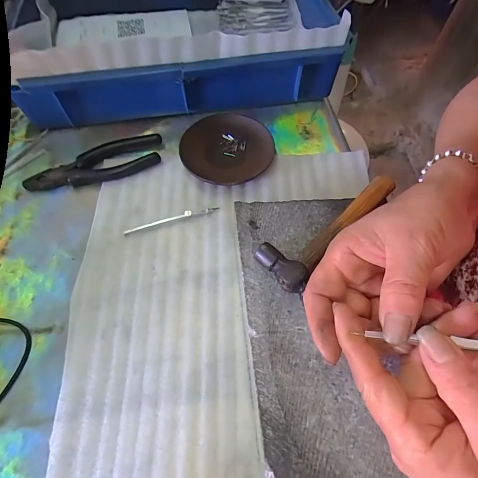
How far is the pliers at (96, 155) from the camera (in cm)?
39.7
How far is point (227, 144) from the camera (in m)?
0.399
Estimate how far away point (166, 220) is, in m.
0.368
